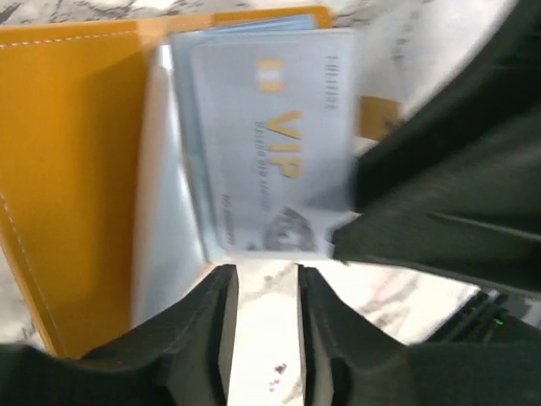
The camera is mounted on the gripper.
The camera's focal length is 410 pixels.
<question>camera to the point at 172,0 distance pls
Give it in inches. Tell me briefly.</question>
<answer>Measured from the camera, the point at 172,0 is 5.9 inches away.</answer>
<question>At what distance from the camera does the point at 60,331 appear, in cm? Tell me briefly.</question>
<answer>The estimated depth of the point at 60,331 from the camera is 11.8 centimetres.</answer>
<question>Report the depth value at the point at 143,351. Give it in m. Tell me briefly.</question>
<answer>Looking through the camera, the point at 143,351 is about 0.074 metres away.</answer>
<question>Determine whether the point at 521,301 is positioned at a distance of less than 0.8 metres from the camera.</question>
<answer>Yes.</answer>
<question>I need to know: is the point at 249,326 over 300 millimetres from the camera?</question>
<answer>No.</answer>
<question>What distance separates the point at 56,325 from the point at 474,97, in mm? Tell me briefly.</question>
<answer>The distance from the point at 56,325 to the point at 474,97 is 153 millimetres.</answer>
